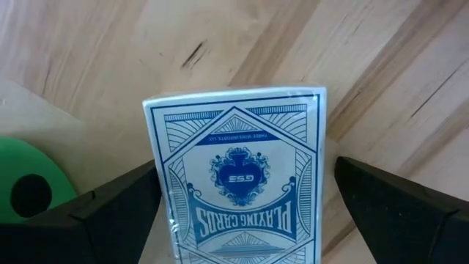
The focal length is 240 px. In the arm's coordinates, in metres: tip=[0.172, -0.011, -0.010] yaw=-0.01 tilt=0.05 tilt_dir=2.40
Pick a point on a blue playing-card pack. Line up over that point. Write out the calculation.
Blue playing-card pack: pixel (238, 176)
Spot straight below the gripper: (256, 171)
Error right in the picture: about -0.008 m
Error up in the picture: about 0.005 m, ignoring height (the point only appears below the landing spot because of the viewpoint)
Picture right, in the arm's axes = (cos(yaw), sin(yaw)) = (cos(-0.01), sin(-0.01)) = (1.000, -0.010)
Picture up, in the arm's axes = (-sin(yaw), cos(yaw)) = (0.010, 1.000)
Move = error right * picture right + error up * picture up = -0.008 * (1.000, -0.010) + 0.005 * (0.010, 1.000) = (-0.008, 0.005) m
New position = tip + move = (0.172, -0.011) + (-0.008, 0.005) = (0.164, -0.006) m
Distance to move = sqrt((-0.008)^2 + 0.005^2) = 0.009 m
Lined up to begin with (within 0.02 m)? 0.009 < 0.02, so yes
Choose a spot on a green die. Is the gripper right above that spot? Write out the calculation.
Green die: pixel (29, 183)
Spot straight below the gripper: (256, 171)
Error right in the picture: about -0.091 m
Error up in the picture: about 0.002 m
Picture right, in the arm's axes = (cos(yaw), sin(yaw)) = (cos(-0.01), sin(-0.01)) = (1.000, -0.010)
Picture up, in the arm's axes = (-sin(yaw), cos(yaw)) = (0.010, 1.000)
Move = error right * picture right + error up * picture up = -0.091 * (1.000, -0.010) + 0.002 * (0.010, 1.000) = (-0.091, 0.003) m
New position = tip + move = (0.172, -0.011) + (-0.091, 0.003) = (0.081, -0.008) m
Distance to move = sqrt((-0.091)^2 + 0.003^2) = 0.091 m
Lined up (within 0.02 m)? 0.091 >= 0.02, so no
